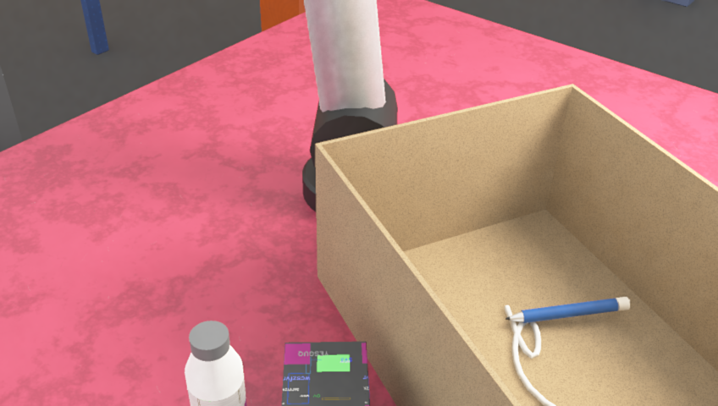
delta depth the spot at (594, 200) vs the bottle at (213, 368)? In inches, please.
Approx. 9.6 in
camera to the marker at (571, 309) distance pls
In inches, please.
Approx. 29.5 in
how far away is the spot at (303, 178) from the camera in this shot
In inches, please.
Approx. 35.7 in
